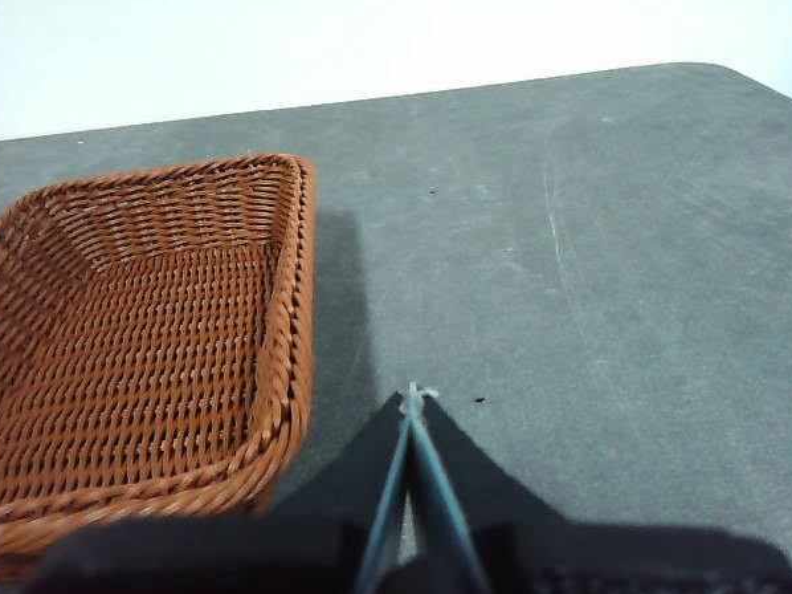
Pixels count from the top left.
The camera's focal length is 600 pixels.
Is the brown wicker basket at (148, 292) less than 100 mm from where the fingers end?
no
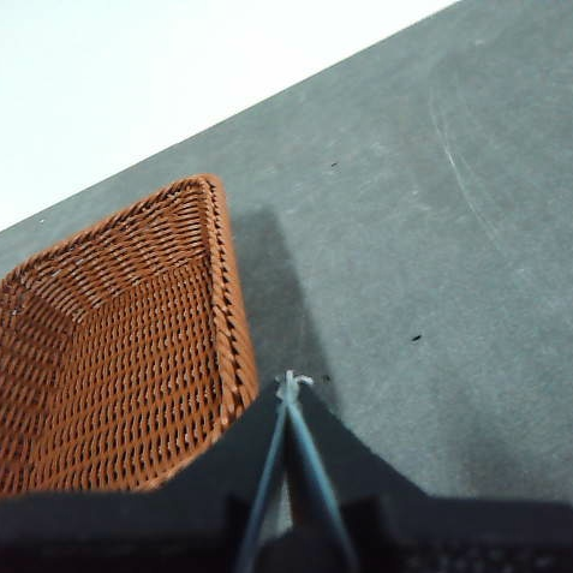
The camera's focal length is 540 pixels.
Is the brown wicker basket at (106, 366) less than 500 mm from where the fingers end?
yes
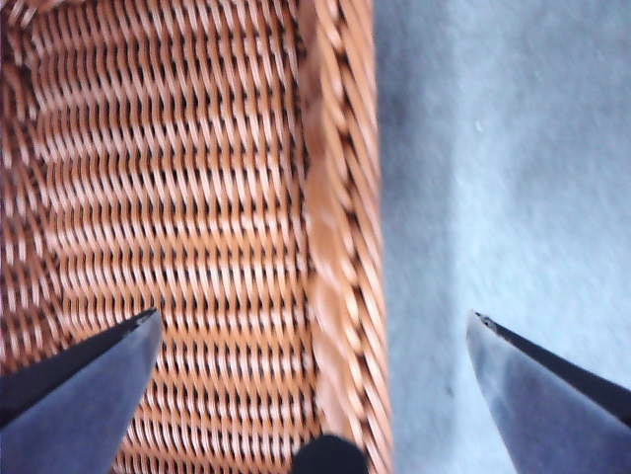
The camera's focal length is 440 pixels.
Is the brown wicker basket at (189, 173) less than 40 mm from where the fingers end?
no
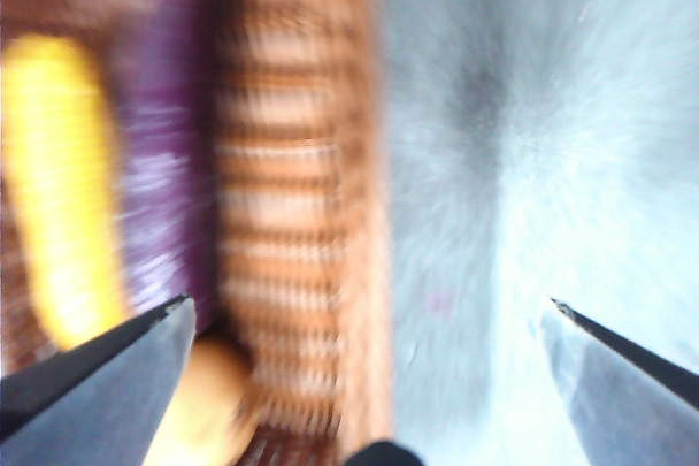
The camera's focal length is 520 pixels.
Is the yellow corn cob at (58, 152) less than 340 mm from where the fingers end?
yes
